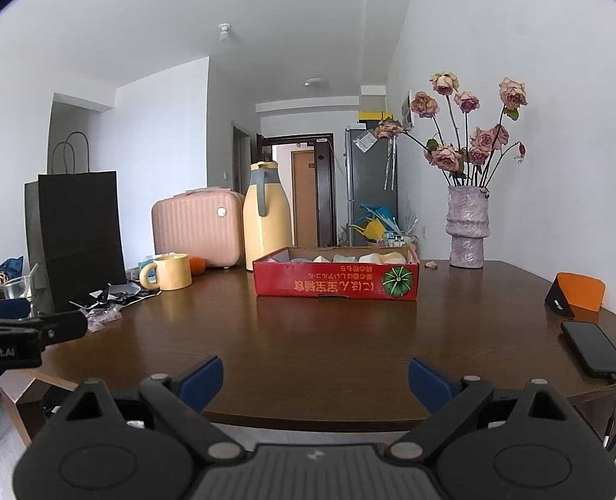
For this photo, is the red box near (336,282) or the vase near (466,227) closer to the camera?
the red box
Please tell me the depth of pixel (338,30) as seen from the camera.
8.2 ft
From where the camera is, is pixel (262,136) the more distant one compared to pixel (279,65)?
yes
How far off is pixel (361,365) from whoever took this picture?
1.1 ft
